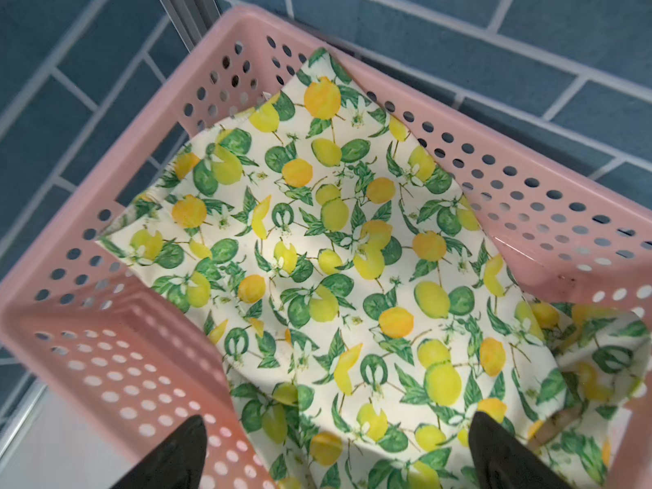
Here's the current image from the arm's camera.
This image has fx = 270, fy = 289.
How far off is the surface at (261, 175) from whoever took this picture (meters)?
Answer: It's roughly 0.220m from the lens.
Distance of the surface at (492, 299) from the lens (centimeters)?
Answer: Estimated at 18.5cm.
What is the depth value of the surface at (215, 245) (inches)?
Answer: 8.8in.
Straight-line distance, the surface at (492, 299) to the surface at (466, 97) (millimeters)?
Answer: Roughly 152mm.
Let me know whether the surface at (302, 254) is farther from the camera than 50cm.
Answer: No.
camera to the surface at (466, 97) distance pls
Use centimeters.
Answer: Estimated at 22.4cm.
